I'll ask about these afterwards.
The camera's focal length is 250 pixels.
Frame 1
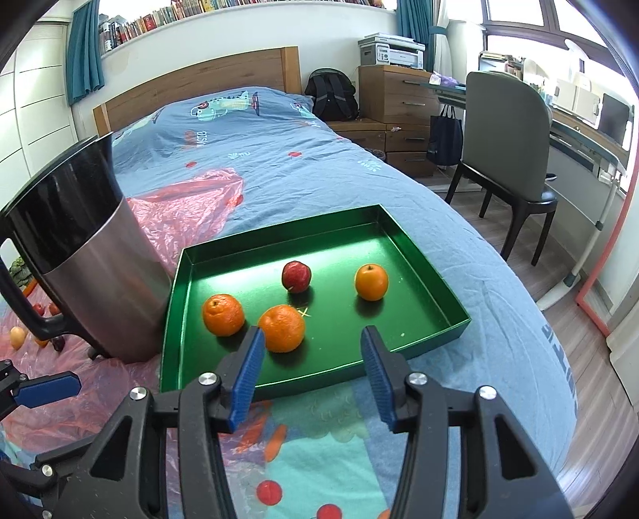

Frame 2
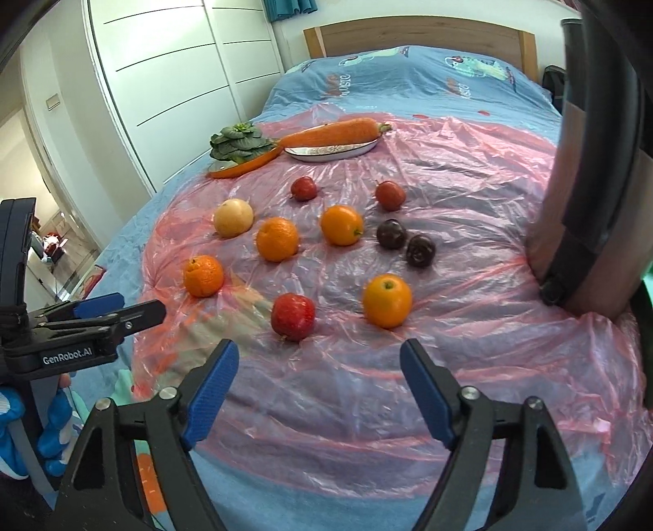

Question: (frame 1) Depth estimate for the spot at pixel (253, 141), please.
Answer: approx. 851 mm

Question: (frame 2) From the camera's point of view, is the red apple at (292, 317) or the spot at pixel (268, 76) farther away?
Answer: the spot at pixel (268, 76)

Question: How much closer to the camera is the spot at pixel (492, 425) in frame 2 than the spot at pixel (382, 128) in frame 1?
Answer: 1337 mm

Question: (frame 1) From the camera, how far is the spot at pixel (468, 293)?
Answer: approx. 245 mm

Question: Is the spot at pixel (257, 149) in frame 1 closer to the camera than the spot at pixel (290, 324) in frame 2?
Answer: no

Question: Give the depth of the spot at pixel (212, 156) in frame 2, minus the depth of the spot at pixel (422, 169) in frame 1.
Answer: -1148 mm

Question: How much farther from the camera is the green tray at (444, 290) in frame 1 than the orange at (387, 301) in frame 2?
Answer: 67 mm

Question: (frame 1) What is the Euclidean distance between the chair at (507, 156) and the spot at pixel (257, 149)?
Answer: approx. 908 mm

